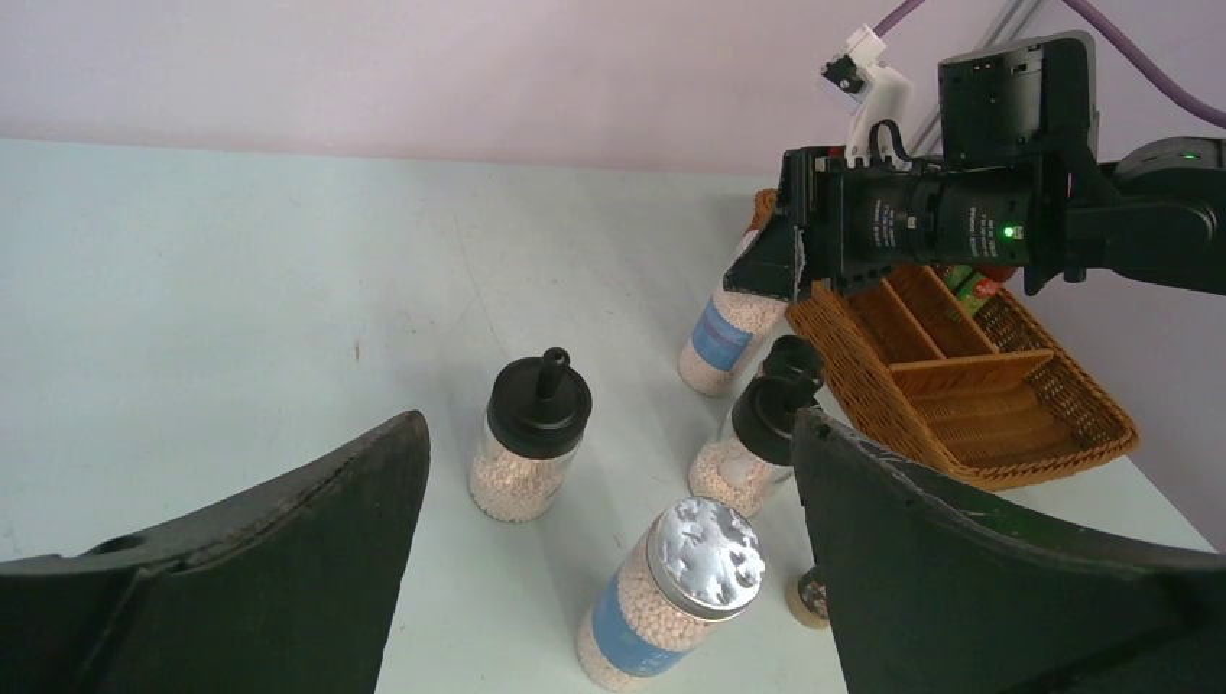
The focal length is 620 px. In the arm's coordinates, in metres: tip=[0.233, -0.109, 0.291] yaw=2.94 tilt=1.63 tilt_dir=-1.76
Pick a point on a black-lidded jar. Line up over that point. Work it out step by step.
Black-lidded jar: at (538, 411)
Going straight down, the gripper lands: below the image
Offset right in the image: about 0.006 m
Offset up in the image: about 0.133 m
Image right, in the arm's axes = (cos(yaw), sin(yaw)) = (cos(2.94), sin(2.94)) = (-0.980, 0.200)
Image up, in the arm's axes = (-sin(yaw), cos(yaw)) = (-0.200, -0.980)
Move = offset right * image right + offset up * image up = 0.006 * (-0.980, 0.200) + 0.133 * (-0.200, -0.980) = (-0.032, -0.129) m
New position = tip + move = (0.233, -0.109) + (-0.032, -0.129) = (0.201, -0.238) m
Distance to move = sqrt((-0.032)^2 + (-0.129)^2) = 0.133 m
Lined up before the move (within 0.02 m)? 0.133 >= 0.02, so no
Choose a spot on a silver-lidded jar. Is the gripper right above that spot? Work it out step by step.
Silver-lidded jar: at (687, 579)
Going straight down, the gripper lands: below the image
Offset right in the image: about 0.078 m
Offset up in the image: about 0.028 m
Image right, in the arm's axes = (cos(yaw), sin(yaw)) = (cos(2.94), sin(2.94)) = (-0.980, 0.200)
Image up, in the arm's axes = (-sin(yaw), cos(yaw)) = (-0.200, -0.980)
Move = offset right * image right + offset up * image up = 0.078 * (-0.980, 0.200) + 0.028 * (-0.200, -0.980) = (-0.082, -0.012) m
New position = tip + move = (0.233, -0.109) + (-0.082, -0.012) = (0.151, -0.121) m
Distance to move = sqrt((-0.082)^2 + (-0.012)^2) = 0.083 m
Lined up (within 0.02 m)? 0.083 >= 0.02, so no
